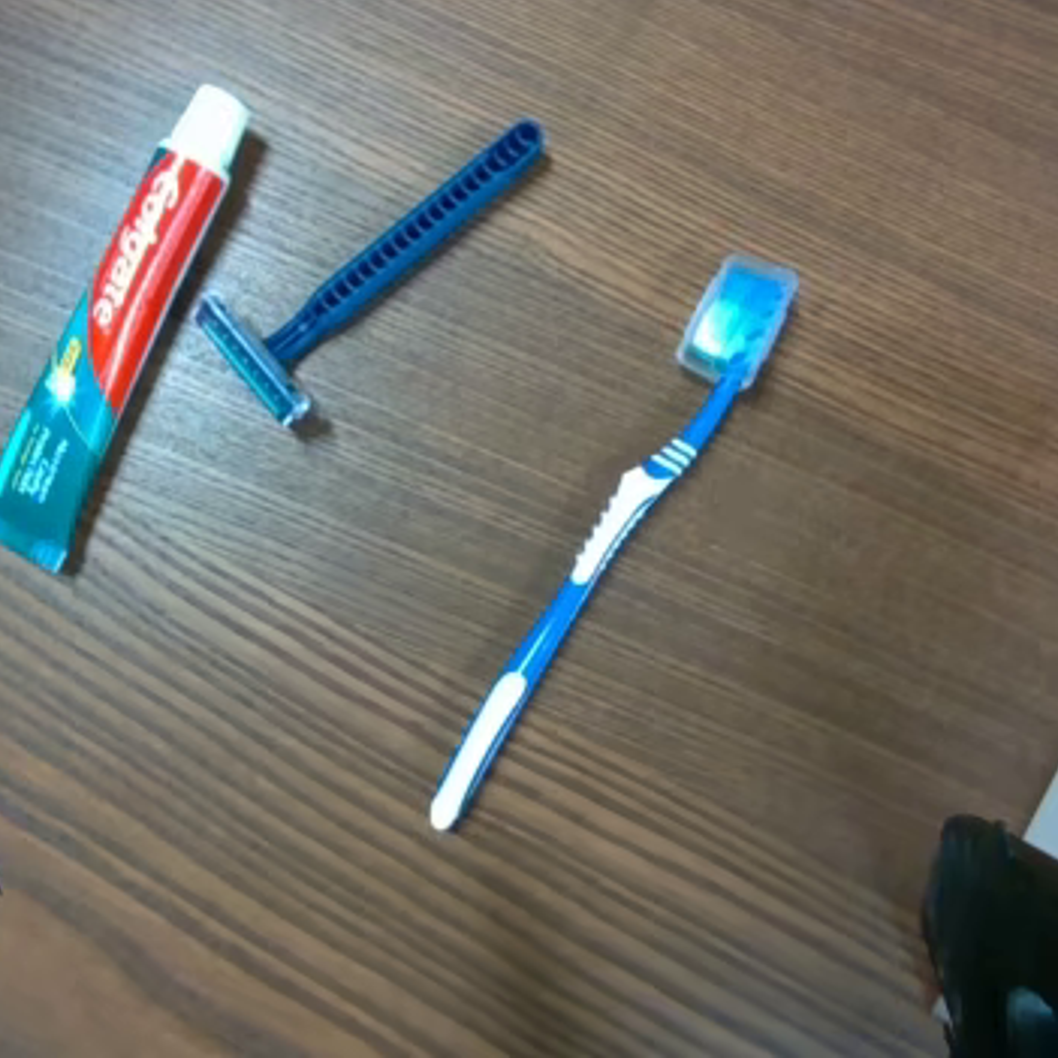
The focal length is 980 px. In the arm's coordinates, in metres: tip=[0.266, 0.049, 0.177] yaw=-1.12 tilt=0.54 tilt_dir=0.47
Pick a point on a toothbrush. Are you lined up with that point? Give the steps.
Toothbrush: at (746, 302)
Where the gripper would land: (463, 693)
Offset right in the image ≈ 0.079 m
Offset up in the image ≈ 0.111 m
Image right, in the arm's axes = (cos(yaw), sin(yaw)) = (cos(-1.12), sin(-1.12)) = (0.436, -0.900)
Image up, in the arm's axes = (-sin(yaw), cos(yaw)) = (0.900, 0.436)
Move = offset right * image right + offset up * image up = 0.079 * (0.436, -0.900) + 0.111 * (0.900, 0.436) = (0.134, -0.023) m
Target = tip + move = (0.266, 0.049) + (0.134, -0.023) = (0.400, 0.026) m
Length of the move = sqrt(0.134^2 + (-0.023)^2) = 0.136 m
Lined up (within 0.02 m)? 0.136 >= 0.02, so no
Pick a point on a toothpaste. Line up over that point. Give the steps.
Toothpaste: at (28, 501)
Where the gripper would land: (463, 693)
Offset right in the image ≈ -0.125 m
Offset up in the image ≈ 0.053 m
Image right, in the arm's axes = (cos(yaw), sin(yaw)) = (cos(-1.12), sin(-1.12)) = (0.436, -0.900)
Image up, in the arm's axes = (-sin(yaw), cos(yaw)) = (0.900, 0.436)
Move = offset right * image right + offset up * image up = -0.125 * (0.436, -0.900) + 0.053 * (0.900, 0.436) = (-0.007, 0.136) m
Target = tip + move = (0.266, 0.049) + (-0.007, 0.136) = (0.259, 0.185) m
Length of the move = sqrt((-0.007)^2 + 0.136^2) = 0.136 m
Lined up before moving (within 0.02 m)? 0.136 >= 0.02, so no
